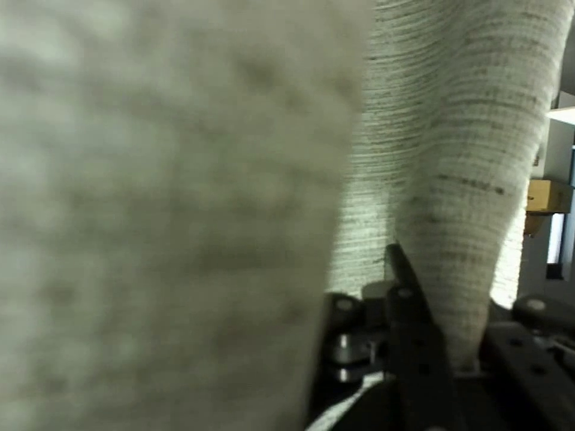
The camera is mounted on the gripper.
> Please determine how far apart the point at (519, 331) and the point at (351, 308) are. I need it in inches. Reply in plain English.
Between the point at (519, 331) and the point at (351, 308), the distance is 1.6 inches.
> The point at (507, 333) is how far from the camera, in inches? Reply in plain English.
The depth of the point at (507, 333) is 3.8 inches.
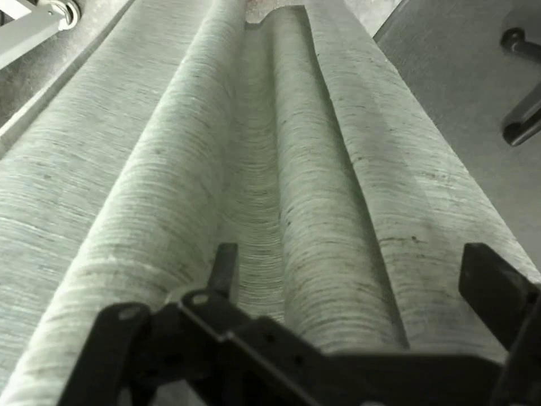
> Please determine how far apart the point at (98, 332) and the point at (7, 97) are. I need it in inches. Reply in plain English.
Between the point at (98, 332) and the point at (7, 97), the distance is 60.9 inches.
> The point at (98, 332) is how far from the camera, in inches? Reply in plain English.
The depth of the point at (98, 332) is 3.9 inches.
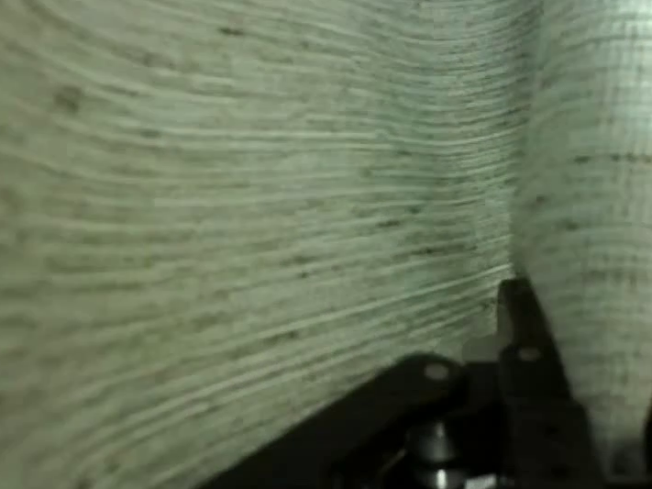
> Please determine how far apart the point at (345, 486) and the point at (527, 442) are. I need it in inches. Reply in plain English.
Between the point at (345, 486) and the point at (527, 442), the distance is 1.1 inches.
> The point at (635, 345) is how far from the camera, in inches? Reply in plain English.
The depth of the point at (635, 345) is 4.6 inches.
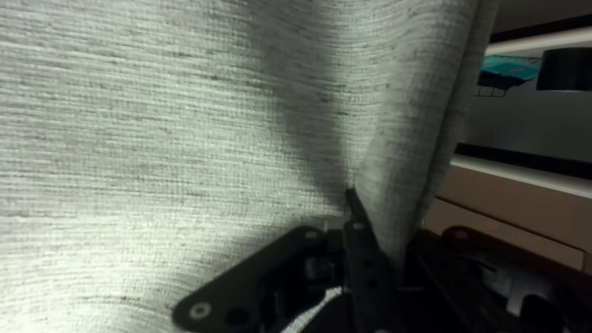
> Please determine how far apart the point at (153, 313) and the point at (276, 247) are. I need it in inches. Reply in plain English.
Between the point at (153, 313) and the point at (276, 247), the distance is 3.7 inches.
> The point at (276, 247) is how far from the camera, in inches? Reply in plain English.
The depth of the point at (276, 247) is 4.5 inches.
